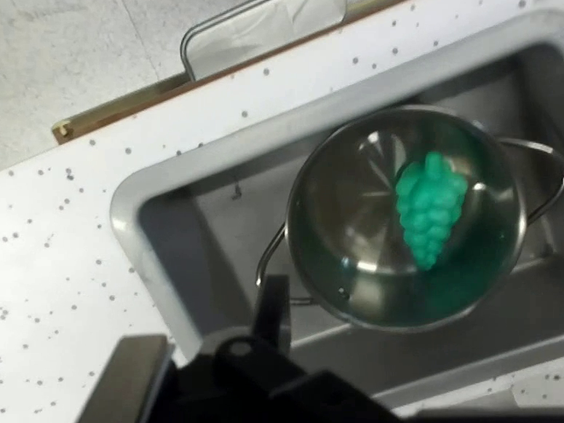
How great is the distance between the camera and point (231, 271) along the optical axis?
1.111 feet

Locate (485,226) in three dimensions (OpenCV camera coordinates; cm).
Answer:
(11.1, 0.8, 28.0)

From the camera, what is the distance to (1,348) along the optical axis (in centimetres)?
31.1

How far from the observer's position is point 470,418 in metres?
0.09

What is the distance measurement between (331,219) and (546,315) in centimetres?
13.7

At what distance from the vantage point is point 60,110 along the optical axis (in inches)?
34.83

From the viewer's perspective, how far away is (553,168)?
0.27 metres

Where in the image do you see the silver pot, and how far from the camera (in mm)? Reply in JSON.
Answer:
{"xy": [343, 180], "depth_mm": 299}

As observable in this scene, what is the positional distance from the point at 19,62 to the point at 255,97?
754 millimetres

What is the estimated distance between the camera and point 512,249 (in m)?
0.27

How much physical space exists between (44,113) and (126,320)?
27.37 inches

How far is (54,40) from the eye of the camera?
2.792ft

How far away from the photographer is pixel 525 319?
11.68 inches

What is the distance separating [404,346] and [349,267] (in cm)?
6.3

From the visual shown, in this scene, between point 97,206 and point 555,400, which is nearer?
point 97,206

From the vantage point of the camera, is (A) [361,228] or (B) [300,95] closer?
(B) [300,95]

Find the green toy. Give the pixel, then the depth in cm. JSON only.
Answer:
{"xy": [431, 205], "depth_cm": 28.0}

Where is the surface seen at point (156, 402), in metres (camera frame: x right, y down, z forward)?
(-0.023, 0.035, 0.099)

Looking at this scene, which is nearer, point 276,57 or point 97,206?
point 276,57
